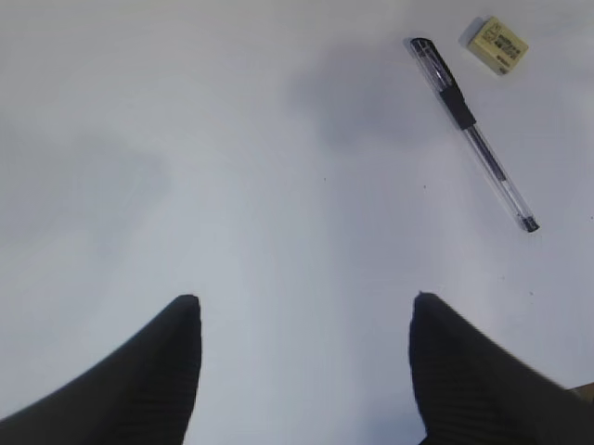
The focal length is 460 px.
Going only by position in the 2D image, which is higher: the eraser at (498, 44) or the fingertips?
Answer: the eraser at (498, 44)
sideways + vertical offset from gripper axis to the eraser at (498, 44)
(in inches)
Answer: right 5.0, up 2.5
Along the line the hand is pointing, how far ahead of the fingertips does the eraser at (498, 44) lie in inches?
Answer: 8.5
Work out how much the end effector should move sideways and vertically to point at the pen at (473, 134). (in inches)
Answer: right 4.5, up 0.3
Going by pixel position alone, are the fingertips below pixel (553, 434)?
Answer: no
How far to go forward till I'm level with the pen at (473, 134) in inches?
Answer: 8.1
